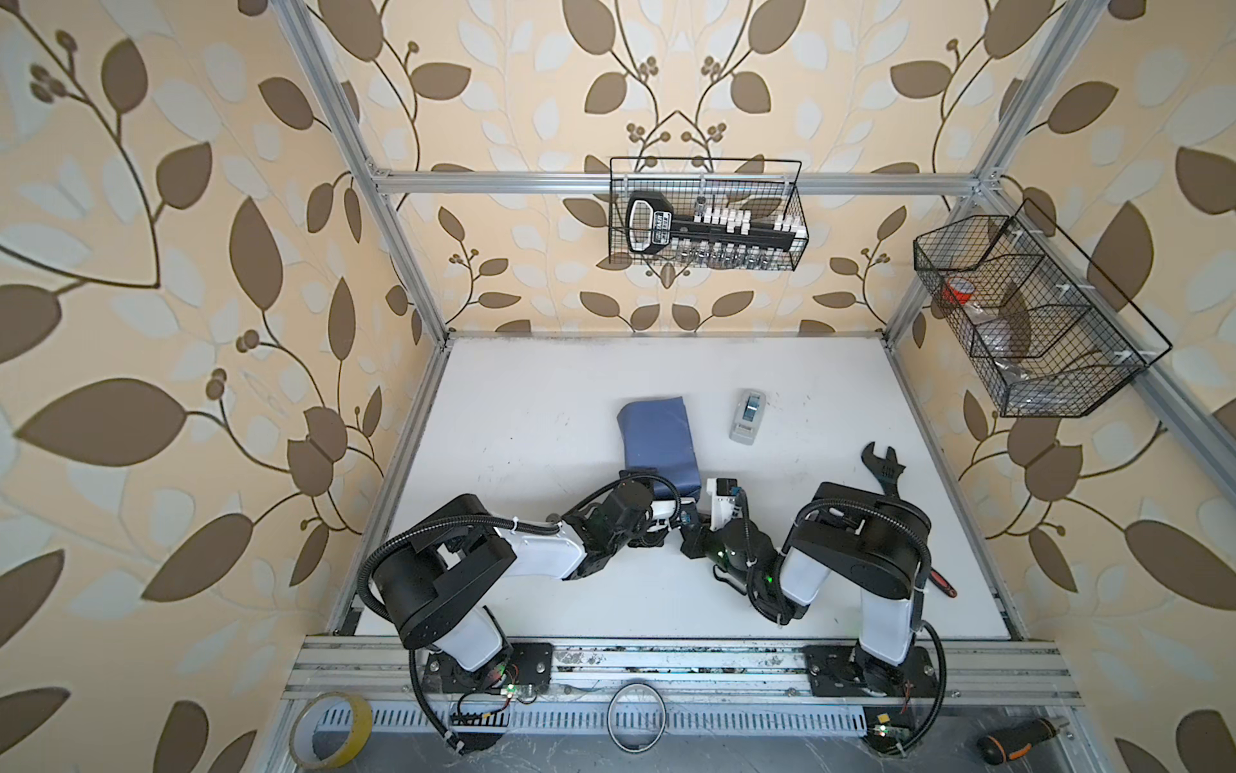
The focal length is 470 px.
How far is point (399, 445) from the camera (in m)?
1.086
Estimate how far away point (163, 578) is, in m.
0.553
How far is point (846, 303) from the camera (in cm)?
118.2
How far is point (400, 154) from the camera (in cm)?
91.2
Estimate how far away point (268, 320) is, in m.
0.704
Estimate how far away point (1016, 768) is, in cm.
67.5
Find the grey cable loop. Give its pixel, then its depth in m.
(662, 732), 0.702 m
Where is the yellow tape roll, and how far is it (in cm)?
(362, 730), 71.4 cm
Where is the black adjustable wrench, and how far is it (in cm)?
(886, 471), 96.7 cm
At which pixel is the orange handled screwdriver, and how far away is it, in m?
(1001, 746), 0.665 m
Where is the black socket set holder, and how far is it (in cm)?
(653, 227), 85.9 cm
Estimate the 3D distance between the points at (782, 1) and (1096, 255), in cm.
61.3
